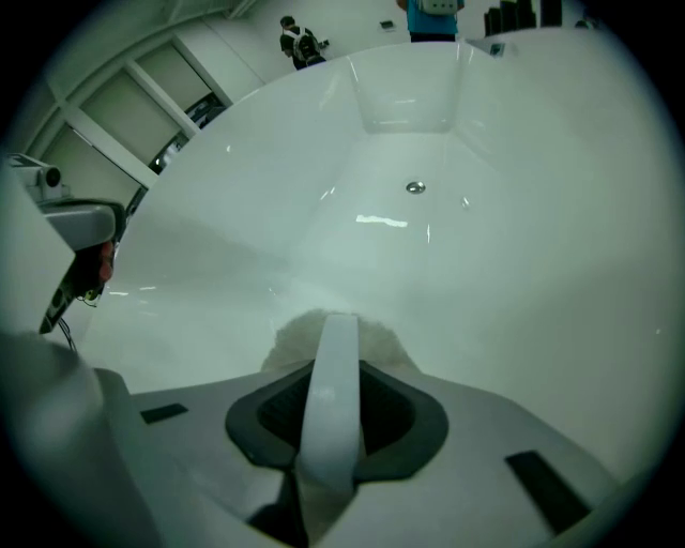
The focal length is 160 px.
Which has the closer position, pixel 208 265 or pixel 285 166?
pixel 208 265

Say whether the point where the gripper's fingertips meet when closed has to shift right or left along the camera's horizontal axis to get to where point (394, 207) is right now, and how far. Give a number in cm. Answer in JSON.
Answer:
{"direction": "right", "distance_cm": 17.6}

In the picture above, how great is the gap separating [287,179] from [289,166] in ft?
0.180

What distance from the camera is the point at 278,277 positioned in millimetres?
489

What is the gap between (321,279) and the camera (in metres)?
0.485

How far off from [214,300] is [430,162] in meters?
0.882

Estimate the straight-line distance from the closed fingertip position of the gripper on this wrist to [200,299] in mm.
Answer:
439

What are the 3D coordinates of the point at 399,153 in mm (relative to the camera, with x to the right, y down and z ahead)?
(252, -560, 591)

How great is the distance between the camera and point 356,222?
20.46 inches

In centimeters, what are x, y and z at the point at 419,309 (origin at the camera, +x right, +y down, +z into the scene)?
(18.0, 7.2, 35.9)

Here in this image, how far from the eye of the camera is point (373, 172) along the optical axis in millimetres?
592

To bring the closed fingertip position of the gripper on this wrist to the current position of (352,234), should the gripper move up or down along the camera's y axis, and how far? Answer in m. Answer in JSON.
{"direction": "up", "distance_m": 0.196}

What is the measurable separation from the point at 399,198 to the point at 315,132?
0.455m

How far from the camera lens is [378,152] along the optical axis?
640 millimetres

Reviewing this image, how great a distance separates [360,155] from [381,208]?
1.312ft

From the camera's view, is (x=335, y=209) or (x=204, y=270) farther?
(x=335, y=209)

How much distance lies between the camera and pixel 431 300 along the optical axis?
0.355 m

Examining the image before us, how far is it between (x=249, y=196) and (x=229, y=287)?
27.1cm

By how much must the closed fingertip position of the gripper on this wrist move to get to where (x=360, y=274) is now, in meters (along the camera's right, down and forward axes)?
(0.055, -0.067, 0.342)

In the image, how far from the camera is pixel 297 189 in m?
0.525

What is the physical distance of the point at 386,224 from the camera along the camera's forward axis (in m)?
0.477

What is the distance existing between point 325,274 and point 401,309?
241 mm

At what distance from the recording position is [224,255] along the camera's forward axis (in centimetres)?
38.5

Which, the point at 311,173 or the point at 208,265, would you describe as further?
the point at 311,173

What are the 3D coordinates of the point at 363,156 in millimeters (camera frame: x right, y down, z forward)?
(97, -584, 660)
